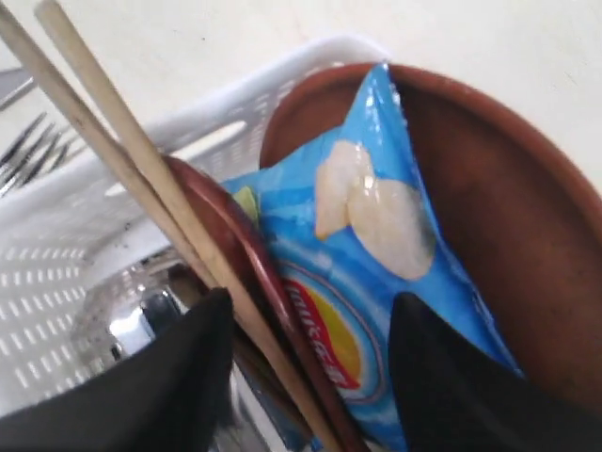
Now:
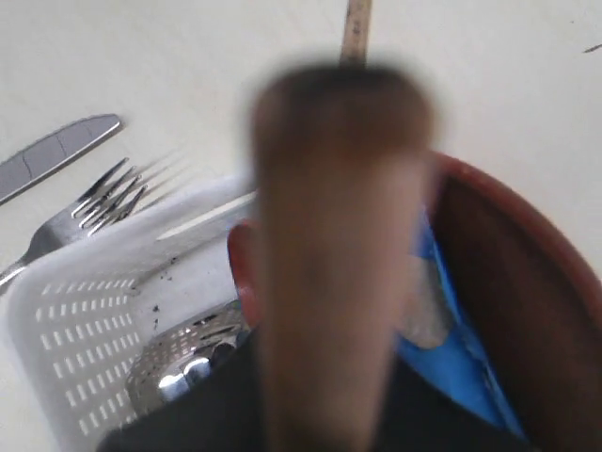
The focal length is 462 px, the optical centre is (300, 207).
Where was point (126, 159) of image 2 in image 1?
[43, 115]
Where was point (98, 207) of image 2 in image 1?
[19, 173]
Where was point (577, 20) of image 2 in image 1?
out of view
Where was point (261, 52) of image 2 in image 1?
out of view
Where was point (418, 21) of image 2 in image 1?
out of view
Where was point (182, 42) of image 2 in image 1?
out of view
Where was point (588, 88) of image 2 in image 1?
[532, 24]
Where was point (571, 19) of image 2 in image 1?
out of view
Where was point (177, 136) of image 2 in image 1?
hidden
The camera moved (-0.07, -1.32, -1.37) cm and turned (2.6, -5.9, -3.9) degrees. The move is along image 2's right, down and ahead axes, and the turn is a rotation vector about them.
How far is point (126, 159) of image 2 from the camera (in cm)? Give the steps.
Same point in image 1: (43, 115)
Lens distortion: small
Corrected for the turn = (43, 115) rotated by (-2.6, 5.9, 3.9) degrees = (110, 126)
Disparity in y = 126 - 159 = -33 px
Pixels from centre = 126 - 207 = -81 px
Depth = (focal length * move down - pixels from centre * move ahead) / disparity = (462 * (-1.32) - (-81) * (-1.37)) / (-33) = (-609.84 - 110.97) / (-33) = -720.81 / (-33) = 21.8 cm
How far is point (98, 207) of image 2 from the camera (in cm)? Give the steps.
Same point in image 1: (19, 173)
Lens distortion: small
Corrected for the turn = (19, 173) rotated by (-2.6, 5.9, 3.9) degrees = (83, 179)
Disparity in y = 179 - 207 = -28 px
Pixels from centre = 179 - 207 = -28 px
Depth = (focal length * move down - pixels from centre * move ahead) / disparity = (462 * (-1.32) - (-28) * (-1.37)) / (-28) = (-609.84 - 38.36) / (-28) = -648.2 / (-28) = 23.2 cm
